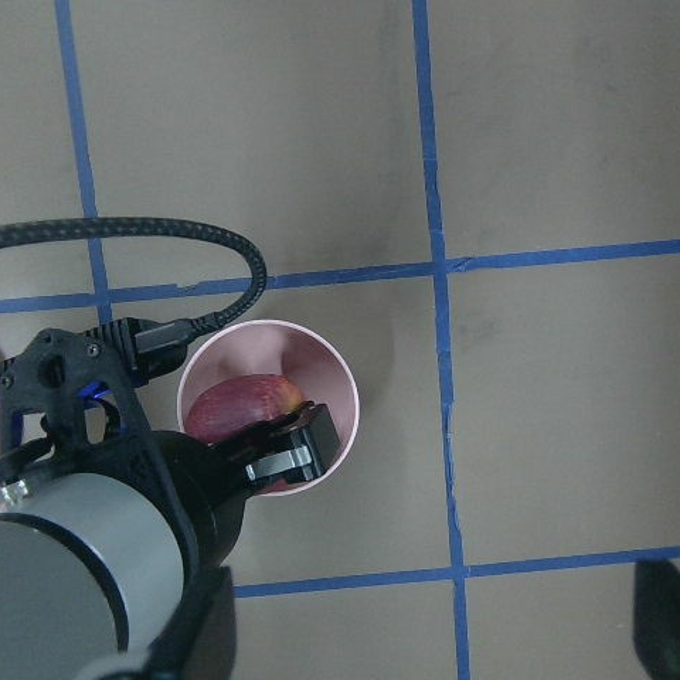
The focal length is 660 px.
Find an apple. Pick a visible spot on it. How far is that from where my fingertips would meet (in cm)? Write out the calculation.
Where the fingertips would meet: at (430, 579), depth ~ 16.0 cm
Apple: at (238, 403), depth ~ 40.5 cm
Forward = object depth - fingertip depth = 40.5 - 16.0 = 24.5 cm
Right of the fingertips ~ -9.9 cm
Down from the fingertips ~ -2.0 cm
Distance = sqrt(forward**2 + right**2 + down**2) = sqrt(24.5**2 + (-9.9)**2 + (-2.0)**2) = 26.5 cm
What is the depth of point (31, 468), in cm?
24.8
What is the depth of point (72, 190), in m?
0.458
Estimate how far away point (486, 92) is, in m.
0.454
